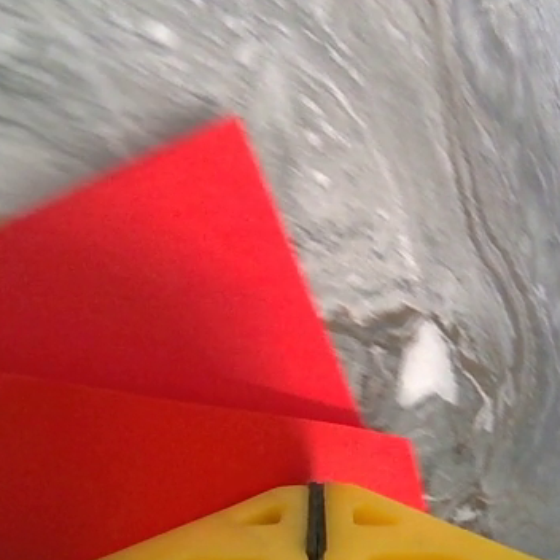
How much space is there between your fingertips and the red paper at pixel [155, 283] in centimetres? Reply in plain English. -> That's about 4.3 centimetres.
